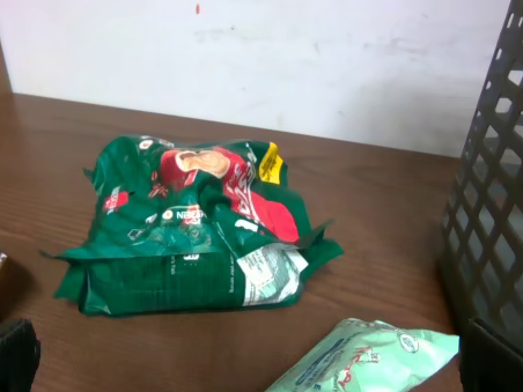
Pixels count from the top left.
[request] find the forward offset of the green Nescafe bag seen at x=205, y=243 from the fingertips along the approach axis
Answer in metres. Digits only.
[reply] 0.165
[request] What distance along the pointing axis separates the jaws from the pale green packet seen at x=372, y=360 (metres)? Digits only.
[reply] 0.084
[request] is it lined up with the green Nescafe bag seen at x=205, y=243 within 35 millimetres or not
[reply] no
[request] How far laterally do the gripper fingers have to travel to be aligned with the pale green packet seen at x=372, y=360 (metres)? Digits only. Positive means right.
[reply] 0.088
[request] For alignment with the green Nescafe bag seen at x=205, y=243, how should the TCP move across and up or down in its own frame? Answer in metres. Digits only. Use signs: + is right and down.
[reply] [-0.010, 0.072]
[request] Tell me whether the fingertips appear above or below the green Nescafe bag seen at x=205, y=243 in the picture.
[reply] below
